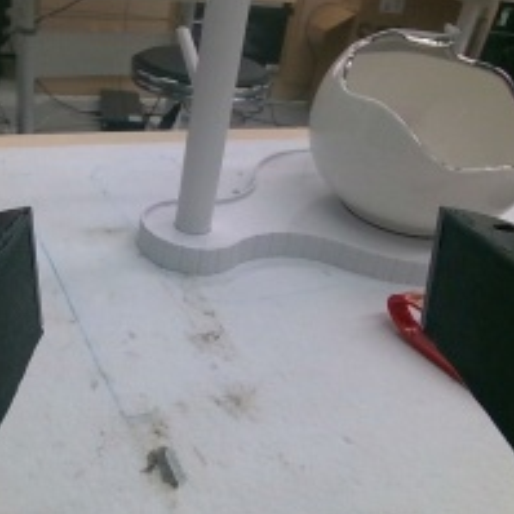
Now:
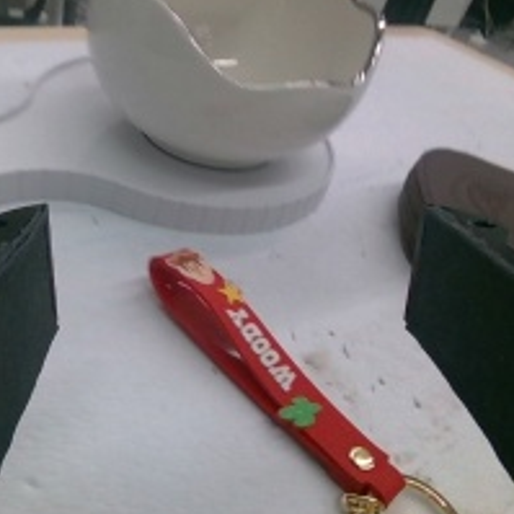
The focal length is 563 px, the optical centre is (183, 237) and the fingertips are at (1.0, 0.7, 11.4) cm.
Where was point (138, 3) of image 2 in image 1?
[366, 110]
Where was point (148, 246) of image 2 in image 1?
[373, 292]
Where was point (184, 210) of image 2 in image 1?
[397, 266]
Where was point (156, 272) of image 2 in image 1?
[394, 307]
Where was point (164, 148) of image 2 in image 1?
[368, 219]
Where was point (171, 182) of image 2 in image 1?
[382, 244]
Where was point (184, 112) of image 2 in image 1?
[399, 189]
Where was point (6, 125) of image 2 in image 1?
[245, 200]
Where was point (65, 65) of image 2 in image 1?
[271, 157]
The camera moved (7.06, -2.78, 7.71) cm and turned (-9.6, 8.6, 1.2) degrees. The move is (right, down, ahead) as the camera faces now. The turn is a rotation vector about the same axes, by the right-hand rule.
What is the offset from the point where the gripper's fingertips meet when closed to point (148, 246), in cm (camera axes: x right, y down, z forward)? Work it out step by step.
In image 1: (373, 292)
Lens distortion: small
Without the rotation = (373, 292) rotated by (9.6, -8.6, -1.2) degrees = (282, 194)
Shift in x = 282 - 148 = 134 px
Pixels from centre = 282 - 183 = 99 px
Depth = (focal length * move right - pixels from centre * move ahead) / shift = (563 * 7.06 - 99 * 7.71) / 134 = (3974.78 - 763.29) / 134 = 3211.49 / 134 = 24.0 cm
Right of the camera = (x - centre x) * depth / focal length = (148 - 183) * 24.0 / 563 = -1.5 cm
Down from the camera = (y - centre y) * depth / focal length = (246 - 237) * 24.0 / 563 = 0.4 cm
From the fingertips = (right, down, depth) - fingertips = (-1.5, 0.4, 24.0) - (1.0, 0.7, 11.4) = (-2.5, -0.3, 12.6) cm
Would the fingertips close on that exact spot? no
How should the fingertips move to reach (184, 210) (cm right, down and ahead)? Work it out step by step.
In image 1: (397, 266)
Lens distortion: small
Without the rotation = (397, 266) rotated by (9.6, -8.6, -1.2) degrees = (305, 169)
Shift in x = 305 - 184 = 121 px
Pixels from centre = 305 - 183 = 122 px
Depth = (focal length * move right - pixels from centre * move ahead) / shift = (563 * 7.06 - 122 * 7.71) / 121 = (3974.78 - 940.62) / 121 = 3034.16 / 121 = 25.1 cm
Right of the camera = (x - centre x) * depth / focal length = (184 - 183) * 25.1 / 563 = 0.0 cm
Down from the camera = (y - centre y) * depth / focal length = (210 - 237) * 25.1 / 563 = -1.2 cm
From the fingertips = (right, down, depth) - fingertips = (0.0, -1.2, 25.1) - (1.0, 0.7, 11.4) = (-1.0, -1.9, 13.7) cm
Would the fingertips close on that exact spot? no
